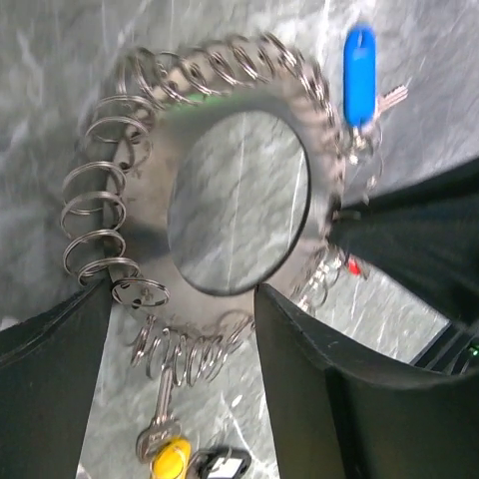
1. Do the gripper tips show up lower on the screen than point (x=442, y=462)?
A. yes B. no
B
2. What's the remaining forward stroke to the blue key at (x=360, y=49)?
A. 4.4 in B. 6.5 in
A
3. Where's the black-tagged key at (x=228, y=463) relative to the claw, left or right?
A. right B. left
A
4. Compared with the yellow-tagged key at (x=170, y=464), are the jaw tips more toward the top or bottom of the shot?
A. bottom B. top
B
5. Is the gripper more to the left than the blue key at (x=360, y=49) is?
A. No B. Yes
B
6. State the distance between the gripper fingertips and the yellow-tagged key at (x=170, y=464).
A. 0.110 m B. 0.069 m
A
